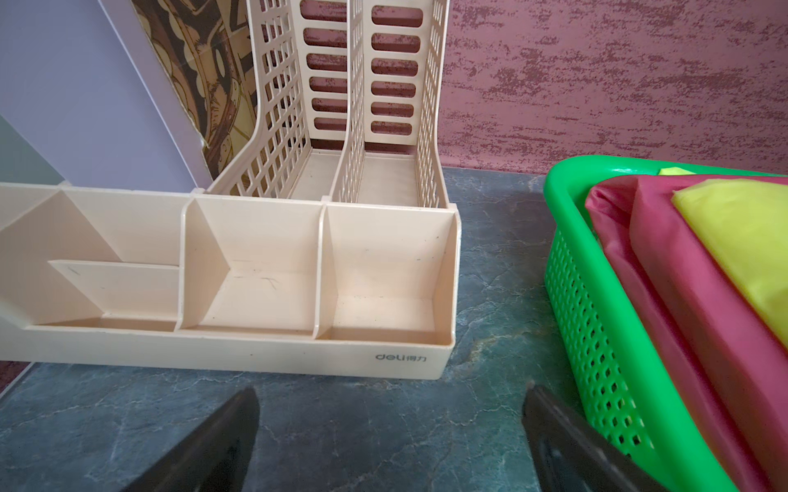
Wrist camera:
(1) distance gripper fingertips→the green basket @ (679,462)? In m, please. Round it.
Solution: 0.09 m
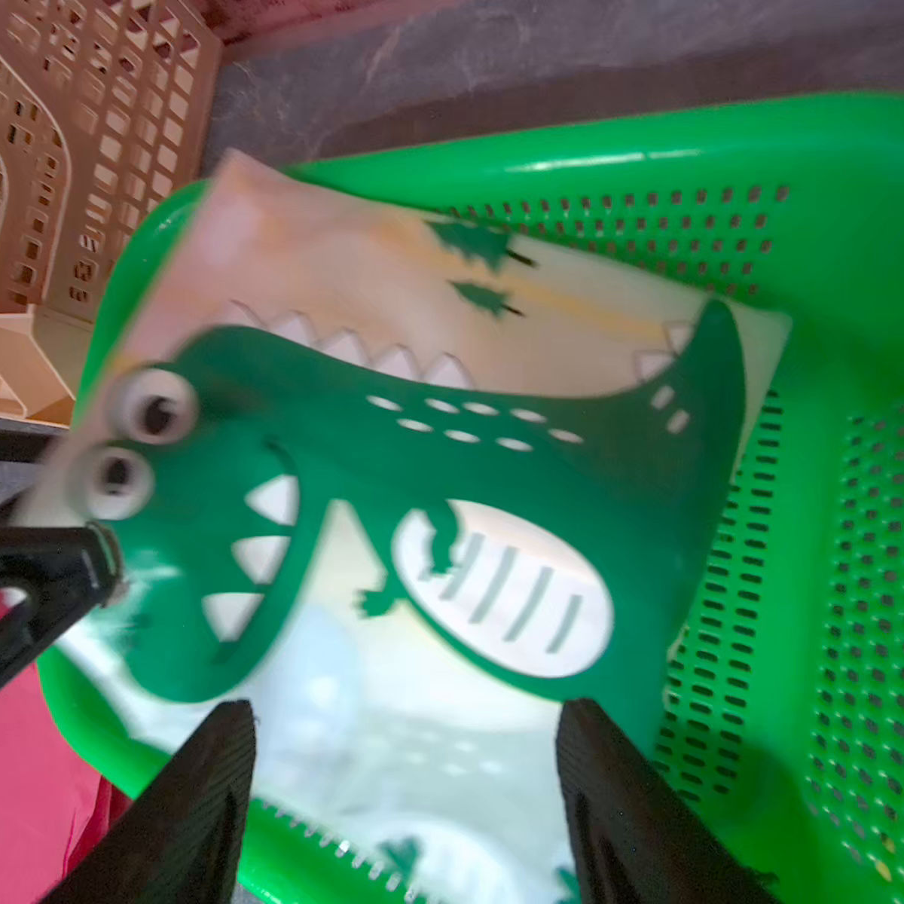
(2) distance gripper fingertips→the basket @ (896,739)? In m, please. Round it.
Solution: 0.15 m
